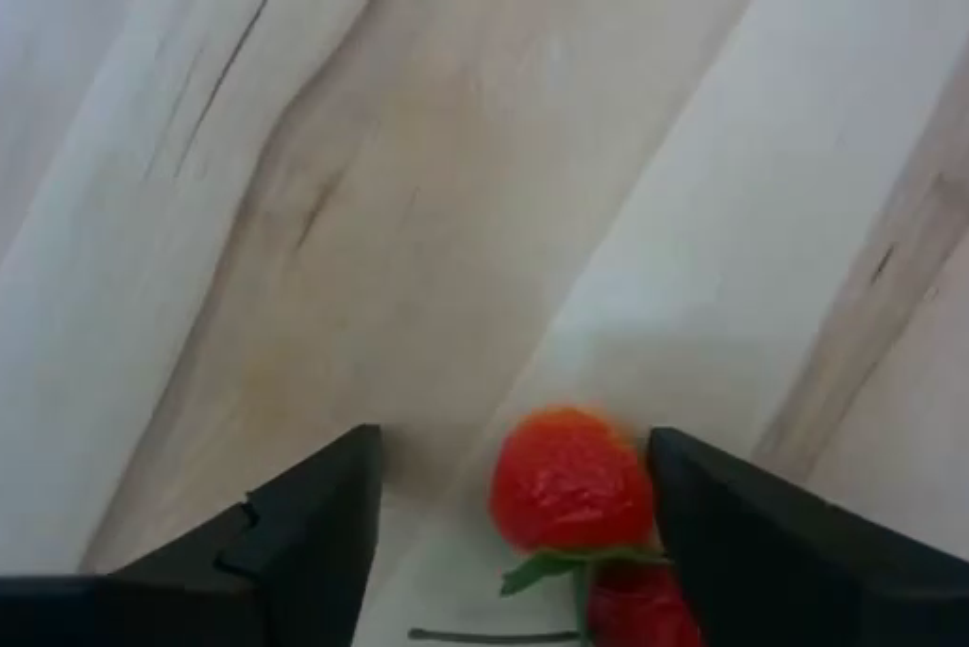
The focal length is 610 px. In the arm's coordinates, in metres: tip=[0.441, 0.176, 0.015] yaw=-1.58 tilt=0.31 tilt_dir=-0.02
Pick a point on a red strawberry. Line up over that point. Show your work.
Red strawberry: at (570, 480)
Spot straight below the gripper: (517, 452)
Gap right in the image ≈ 0.007 m
Gap up in the image ≈ -0.001 m
Image right, in the arm's axes = (cos(yaw), sin(yaw)) = (cos(-1.58), sin(-1.58)) = (-0.009, -1.000)
Image up, in the arm's axes = (-sin(yaw), cos(yaw)) = (1.000, -0.009)
Move = gap right × image right + gap up × image up = 0.007 × (-0.009, -1.000) + (-0.001) × (1.000, -0.009) = (-0.001, -0.007) m
Target = tip + move = (0.441, 0.176) + (-0.001, -0.007) = (0.440, 0.169) m
Distance to move = √((-0.001)² + (-0.007)²) = 0.007 m
Lined up before moving (within 0.02 m)? 0.007 < 0.02, so yes
